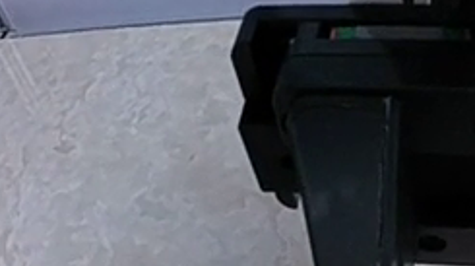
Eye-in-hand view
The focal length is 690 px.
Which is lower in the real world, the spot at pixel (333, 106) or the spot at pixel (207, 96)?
The spot at pixel (207, 96)

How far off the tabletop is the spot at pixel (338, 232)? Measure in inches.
10.3 inches

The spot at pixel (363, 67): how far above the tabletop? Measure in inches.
10.7 inches

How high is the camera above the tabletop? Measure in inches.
13.9 inches

